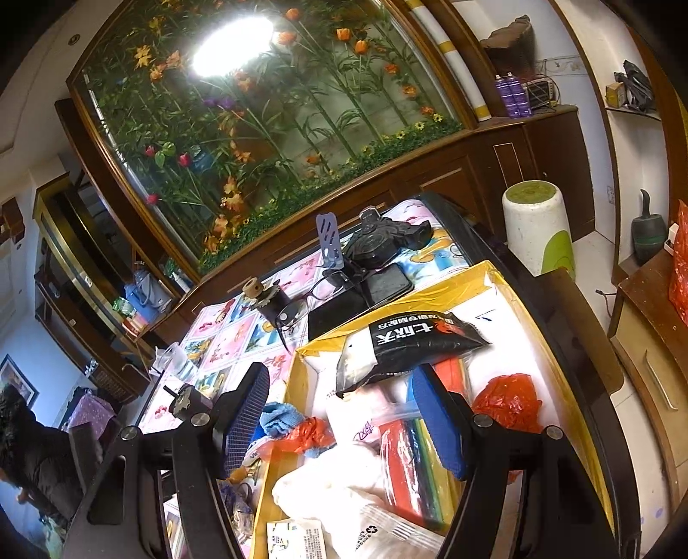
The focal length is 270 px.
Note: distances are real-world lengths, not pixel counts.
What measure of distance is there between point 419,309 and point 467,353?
0.07 m

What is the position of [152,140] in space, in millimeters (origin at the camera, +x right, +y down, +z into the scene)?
(-1100, -922, 1050)

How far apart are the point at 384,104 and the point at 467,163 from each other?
0.49 m

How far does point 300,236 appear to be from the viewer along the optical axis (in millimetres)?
1327

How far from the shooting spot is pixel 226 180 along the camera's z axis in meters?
1.24

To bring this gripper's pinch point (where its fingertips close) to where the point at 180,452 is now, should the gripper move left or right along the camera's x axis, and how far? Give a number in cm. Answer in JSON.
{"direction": "left", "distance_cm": 4.6}

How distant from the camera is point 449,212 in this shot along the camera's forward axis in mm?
438

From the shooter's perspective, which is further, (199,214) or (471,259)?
(199,214)

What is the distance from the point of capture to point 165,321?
61.63 inches

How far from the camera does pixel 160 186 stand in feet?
4.11

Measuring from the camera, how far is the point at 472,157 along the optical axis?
101.6cm

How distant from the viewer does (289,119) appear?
1.07 meters

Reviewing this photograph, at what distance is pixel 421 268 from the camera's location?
362mm

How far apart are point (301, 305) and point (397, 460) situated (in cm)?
36.4

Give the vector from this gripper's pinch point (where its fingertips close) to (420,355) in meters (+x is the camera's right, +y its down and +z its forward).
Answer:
(0.061, 0.009, 0.066)

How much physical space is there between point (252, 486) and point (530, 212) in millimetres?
1078

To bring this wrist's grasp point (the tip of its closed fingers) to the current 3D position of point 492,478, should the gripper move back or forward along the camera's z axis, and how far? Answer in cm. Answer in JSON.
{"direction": "back", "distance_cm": 8.2}

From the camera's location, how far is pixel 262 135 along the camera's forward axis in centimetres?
110.3

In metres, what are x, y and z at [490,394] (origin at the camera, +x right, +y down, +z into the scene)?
(0.096, 0.062, 0.140)

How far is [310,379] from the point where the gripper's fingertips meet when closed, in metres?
0.18

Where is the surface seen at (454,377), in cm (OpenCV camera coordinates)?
(8.9, 6.2, 18.5)

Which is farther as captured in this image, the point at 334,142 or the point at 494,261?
the point at 334,142

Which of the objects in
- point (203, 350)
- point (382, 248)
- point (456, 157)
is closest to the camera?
point (382, 248)

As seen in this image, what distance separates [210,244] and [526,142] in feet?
5.89

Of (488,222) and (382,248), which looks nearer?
(382,248)

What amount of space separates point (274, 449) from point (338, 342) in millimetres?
136

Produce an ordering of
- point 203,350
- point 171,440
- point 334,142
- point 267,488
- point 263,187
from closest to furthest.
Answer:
1. point 171,440
2. point 267,488
3. point 203,350
4. point 334,142
5. point 263,187
